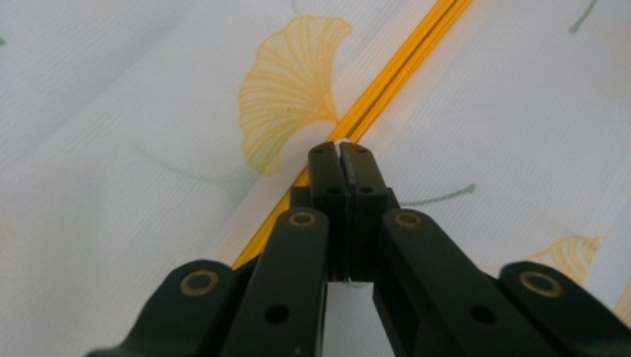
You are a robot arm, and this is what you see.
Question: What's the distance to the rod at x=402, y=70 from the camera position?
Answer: ~12.8 cm.

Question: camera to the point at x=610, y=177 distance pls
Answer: ~13.0 cm.

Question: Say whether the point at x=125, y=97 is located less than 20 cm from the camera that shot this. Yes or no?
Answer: Yes.

